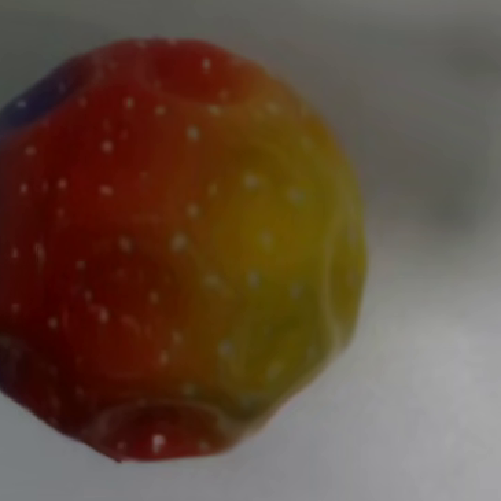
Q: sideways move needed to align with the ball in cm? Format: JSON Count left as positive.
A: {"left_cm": 1.0}
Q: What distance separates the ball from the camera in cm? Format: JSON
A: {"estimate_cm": 10.5}
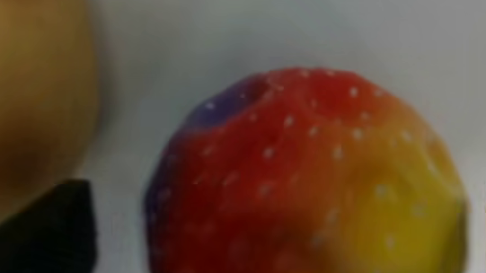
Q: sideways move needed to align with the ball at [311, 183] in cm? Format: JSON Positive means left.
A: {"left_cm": -0.1}
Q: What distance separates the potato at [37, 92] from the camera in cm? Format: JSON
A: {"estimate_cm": 10.5}
